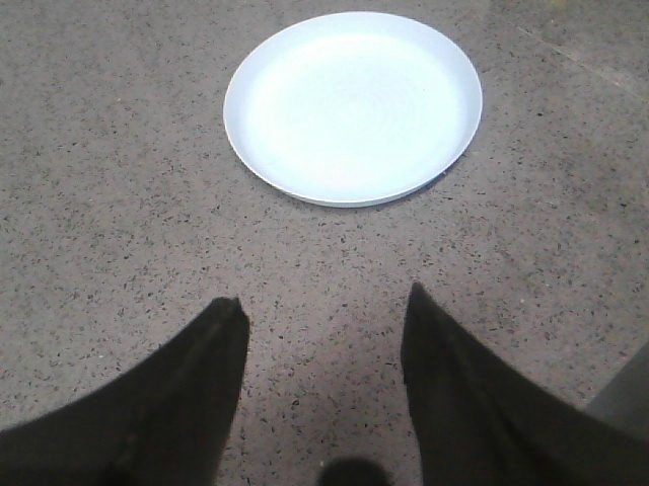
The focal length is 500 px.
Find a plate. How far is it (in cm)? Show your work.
Location: (354, 106)
Opposite edges: (223, 109), (482, 109)
Apparent span = 482 - 223 = 259 px
Physical span ≈ 18.2 cm
Distance from the camera = focal length * physical span / apparent span = 500 * 18.2 / 259 = 35.1 cm
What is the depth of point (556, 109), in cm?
35.9
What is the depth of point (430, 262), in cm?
30.5
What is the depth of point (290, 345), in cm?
28.6
